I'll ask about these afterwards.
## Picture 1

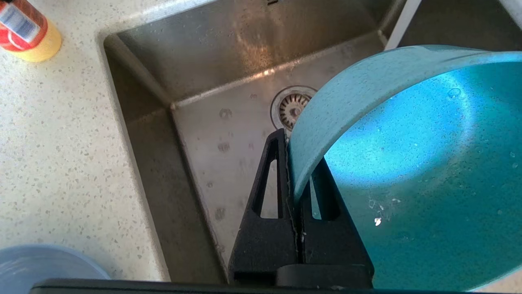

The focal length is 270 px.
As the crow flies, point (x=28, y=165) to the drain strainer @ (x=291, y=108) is 39 centimetres.
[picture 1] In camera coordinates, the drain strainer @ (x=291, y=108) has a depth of 51 centimetres.
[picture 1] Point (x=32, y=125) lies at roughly 27 centimetres from the camera.
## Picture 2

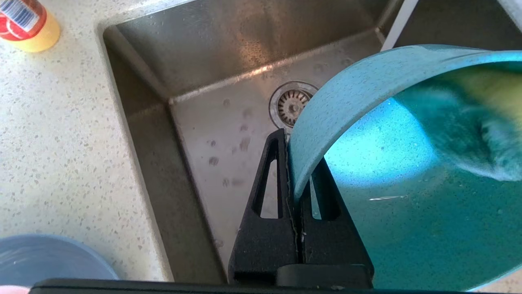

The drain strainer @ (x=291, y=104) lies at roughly 51 centimetres from the camera.
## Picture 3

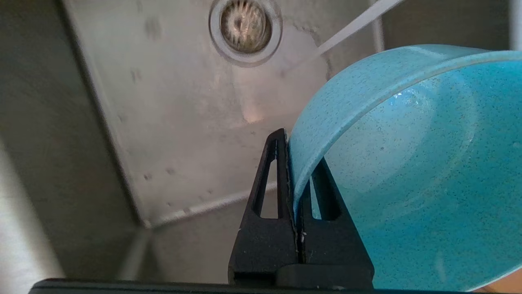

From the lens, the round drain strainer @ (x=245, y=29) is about 40 centimetres away.
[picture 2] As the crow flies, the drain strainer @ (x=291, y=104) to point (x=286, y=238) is 45 centimetres.
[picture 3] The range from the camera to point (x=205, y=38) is 39 centimetres.
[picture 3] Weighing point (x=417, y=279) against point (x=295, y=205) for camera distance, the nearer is point (x=295, y=205).
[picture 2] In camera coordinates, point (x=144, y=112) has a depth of 35 centimetres.
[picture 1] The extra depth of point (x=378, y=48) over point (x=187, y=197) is 12 centimetres.
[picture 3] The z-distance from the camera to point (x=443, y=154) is 14 centimetres.
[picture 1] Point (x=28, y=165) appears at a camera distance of 26 centimetres.
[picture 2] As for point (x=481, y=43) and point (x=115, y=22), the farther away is point (x=481, y=43).
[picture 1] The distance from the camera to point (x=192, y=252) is 33 centimetres.
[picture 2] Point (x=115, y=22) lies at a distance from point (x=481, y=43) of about 49 centimetres.
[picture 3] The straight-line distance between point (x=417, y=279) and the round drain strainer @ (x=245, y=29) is 38 centimetres.
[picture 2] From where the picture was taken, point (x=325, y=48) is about 51 centimetres away.
